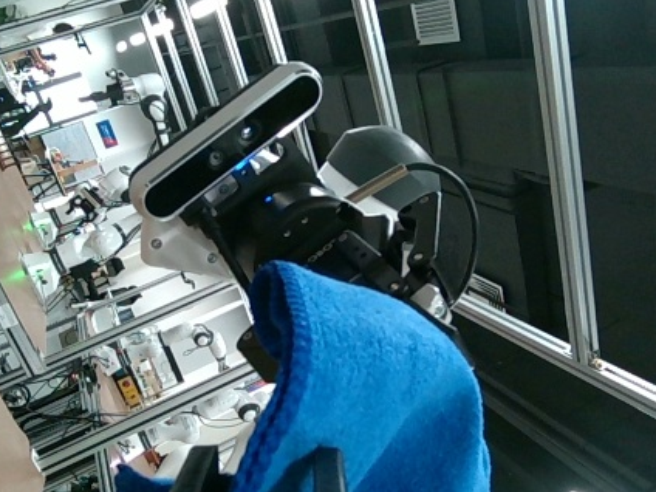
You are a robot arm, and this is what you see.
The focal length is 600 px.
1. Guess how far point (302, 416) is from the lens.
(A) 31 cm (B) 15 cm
(B)
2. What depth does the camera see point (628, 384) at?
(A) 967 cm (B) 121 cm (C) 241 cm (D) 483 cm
(B)
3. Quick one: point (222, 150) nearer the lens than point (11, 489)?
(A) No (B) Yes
(B)
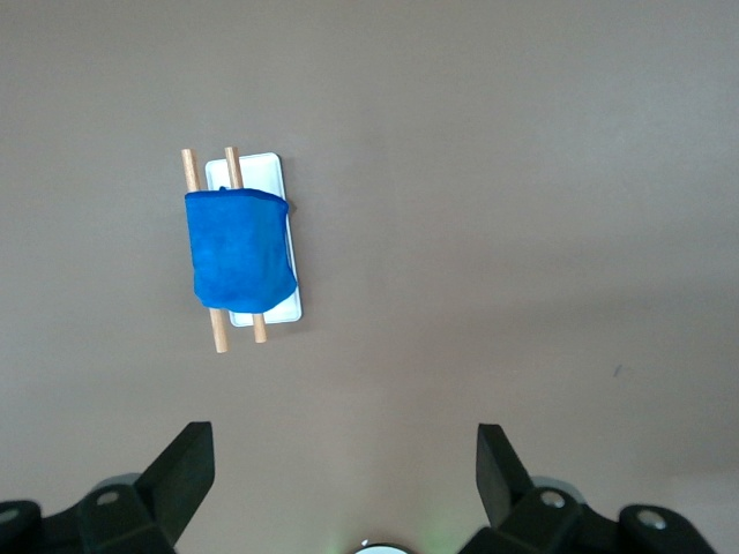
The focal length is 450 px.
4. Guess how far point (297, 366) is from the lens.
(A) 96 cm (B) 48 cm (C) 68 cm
(C)
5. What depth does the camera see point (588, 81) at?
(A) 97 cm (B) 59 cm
(B)
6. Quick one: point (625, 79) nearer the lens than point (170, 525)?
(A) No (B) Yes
(A)
